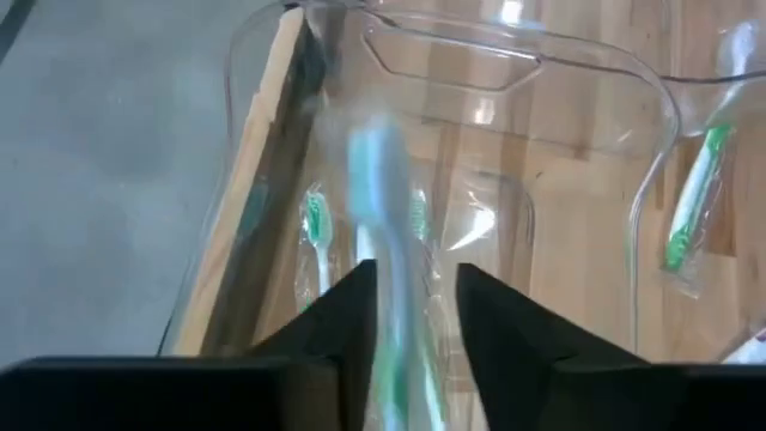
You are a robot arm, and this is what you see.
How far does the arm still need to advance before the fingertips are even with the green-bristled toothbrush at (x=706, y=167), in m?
0.139 m
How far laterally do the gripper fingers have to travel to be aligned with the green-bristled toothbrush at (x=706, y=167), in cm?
right by 18.9 cm
